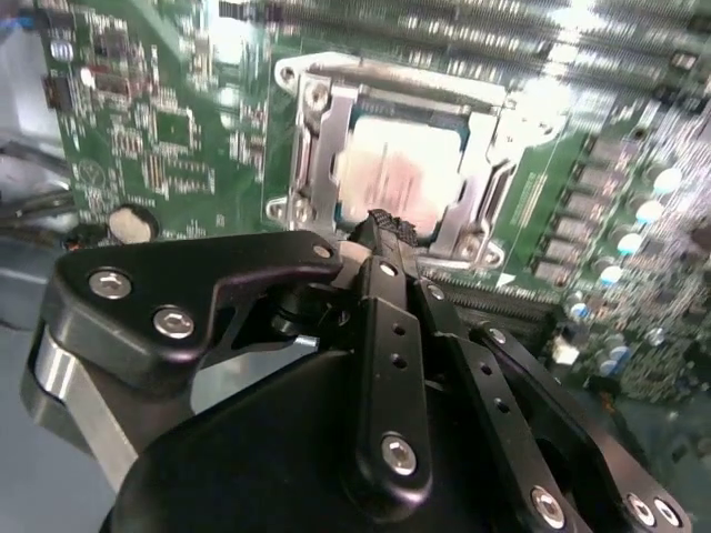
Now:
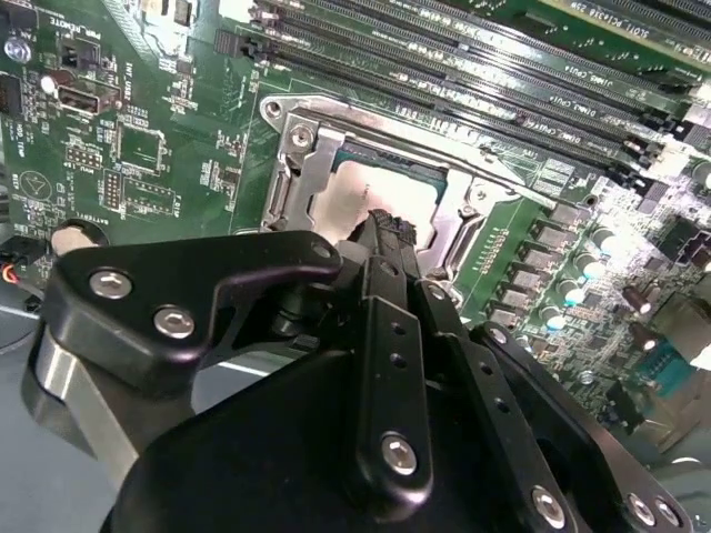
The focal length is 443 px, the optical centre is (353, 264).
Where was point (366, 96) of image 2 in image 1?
[377, 45]
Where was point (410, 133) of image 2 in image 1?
[426, 80]
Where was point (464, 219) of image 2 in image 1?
[493, 168]
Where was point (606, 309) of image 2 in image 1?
[671, 257]
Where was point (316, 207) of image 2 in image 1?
[338, 168]
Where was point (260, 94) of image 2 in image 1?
[274, 61]
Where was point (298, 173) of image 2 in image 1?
[317, 136]
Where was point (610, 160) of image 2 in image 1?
[658, 82]
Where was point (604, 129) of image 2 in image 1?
[647, 48]
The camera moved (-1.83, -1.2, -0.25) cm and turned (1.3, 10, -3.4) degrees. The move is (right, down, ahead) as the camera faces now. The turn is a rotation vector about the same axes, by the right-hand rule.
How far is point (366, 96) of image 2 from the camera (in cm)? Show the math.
Match in image 1: (377, 45)
Lens distortion: small
Corrected for the turn = (377, 45) rotated by (-1.3, -10, 3.4) degrees = (312, 56)
Disparity in x = 312 - 366 = -54 px
Pixels from centre = 312 - 353 = -41 px
Depth = (focal length · move right - pixels from centre · move ahead) / disparity = (443 · (-1.83) - (-41) · (-0.25)) / (-54) = (-810.69 - 10.25) / (-54) = -820.94 / (-54) = 15.2 cm
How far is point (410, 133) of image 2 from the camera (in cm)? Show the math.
Match in image 1: (426, 80)
Lens distortion: small
Corrected for the turn = (426, 80) rotated by (-1.3, -10, 3.4) degrees = (358, 97)
Disparity in x = 358 - 410 = -52 px
Pixels from centre = 358 - 353 = 5 px
Depth = (focal length · move right - pixels from centre · move ahead) / disparity = (443 · (-1.83) - 5 · (-0.25)) / (-52) = (-810.69 - (-1.25)) / (-52) = -809.44 / (-52) = 15.6 cm
